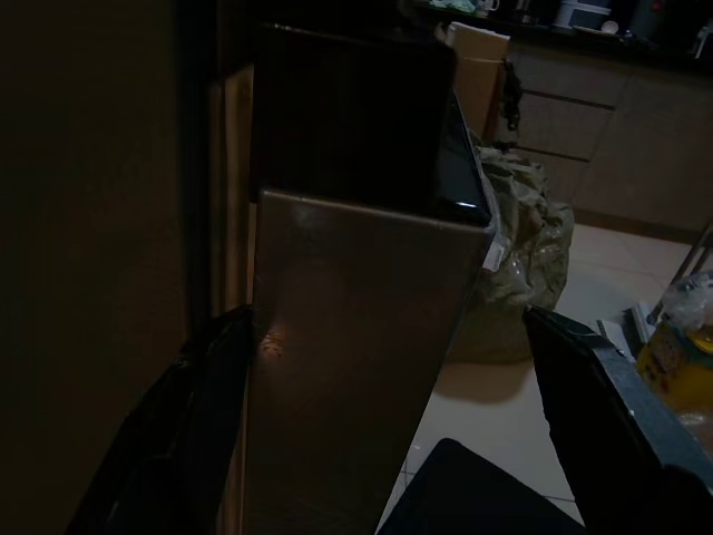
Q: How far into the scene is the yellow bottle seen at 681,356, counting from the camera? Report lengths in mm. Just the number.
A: 1090
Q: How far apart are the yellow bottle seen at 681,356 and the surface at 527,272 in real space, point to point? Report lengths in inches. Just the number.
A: 17.3
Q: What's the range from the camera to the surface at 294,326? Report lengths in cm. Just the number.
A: 9.9
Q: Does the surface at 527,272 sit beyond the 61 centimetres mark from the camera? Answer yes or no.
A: Yes.
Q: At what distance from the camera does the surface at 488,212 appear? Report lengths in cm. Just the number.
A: 9.1
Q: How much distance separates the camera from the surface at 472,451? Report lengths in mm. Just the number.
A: 994
